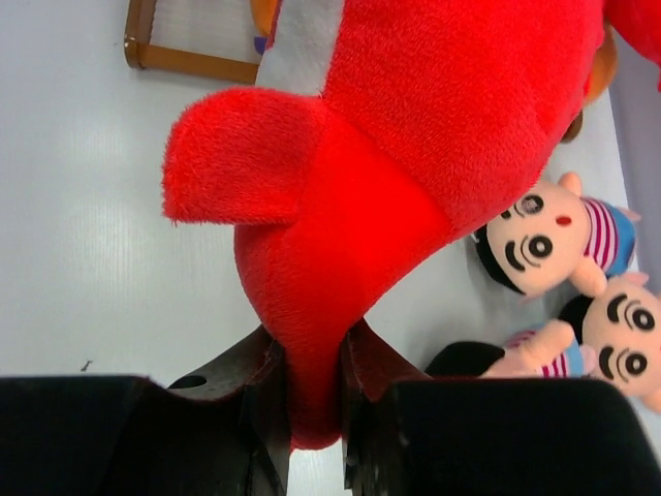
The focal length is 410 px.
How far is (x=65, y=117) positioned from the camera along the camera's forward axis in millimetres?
389

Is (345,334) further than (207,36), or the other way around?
(207,36)

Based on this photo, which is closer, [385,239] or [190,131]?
[190,131]

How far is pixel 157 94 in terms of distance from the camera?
409 millimetres

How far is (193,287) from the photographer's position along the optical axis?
396 mm

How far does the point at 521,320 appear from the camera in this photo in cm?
46.3

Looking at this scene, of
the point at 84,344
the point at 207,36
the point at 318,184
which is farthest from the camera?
the point at 207,36

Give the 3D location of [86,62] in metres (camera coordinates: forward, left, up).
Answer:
(0.399, 0.243, 0.186)

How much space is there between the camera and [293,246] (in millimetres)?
99

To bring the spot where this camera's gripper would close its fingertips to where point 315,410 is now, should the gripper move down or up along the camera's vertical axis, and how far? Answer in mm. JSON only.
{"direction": "down", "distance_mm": 23}

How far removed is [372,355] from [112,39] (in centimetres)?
45.8

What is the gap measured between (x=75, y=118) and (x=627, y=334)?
1.881 ft

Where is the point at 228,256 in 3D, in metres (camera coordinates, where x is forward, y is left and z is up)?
(0.406, 0.103, -0.006)

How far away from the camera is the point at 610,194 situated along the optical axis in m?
0.508

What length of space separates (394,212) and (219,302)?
322 mm

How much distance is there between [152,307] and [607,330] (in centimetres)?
44.3

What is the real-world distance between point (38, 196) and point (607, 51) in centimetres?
55.3

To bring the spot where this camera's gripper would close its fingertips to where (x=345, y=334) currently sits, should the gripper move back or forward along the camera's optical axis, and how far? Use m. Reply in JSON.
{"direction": "back", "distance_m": 0.047}

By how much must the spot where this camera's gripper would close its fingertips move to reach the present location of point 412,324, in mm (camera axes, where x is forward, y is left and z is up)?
(288, -91, -60)

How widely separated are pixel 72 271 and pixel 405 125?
0.380 m

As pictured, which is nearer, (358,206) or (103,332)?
(358,206)

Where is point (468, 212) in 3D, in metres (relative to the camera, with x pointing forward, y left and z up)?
(0.121, -0.040, 0.011)

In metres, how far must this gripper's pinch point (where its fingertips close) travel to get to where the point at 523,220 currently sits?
0.311

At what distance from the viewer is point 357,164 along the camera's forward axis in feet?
0.342

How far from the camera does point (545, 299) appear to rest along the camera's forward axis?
1.545 ft

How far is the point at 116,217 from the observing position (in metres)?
0.389

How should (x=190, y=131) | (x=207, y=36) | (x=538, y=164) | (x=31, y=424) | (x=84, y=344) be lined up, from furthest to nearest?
1. (x=207, y=36)
2. (x=84, y=344)
3. (x=538, y=164)
4. (x=190, y=131)
5. (x=31, y=424)
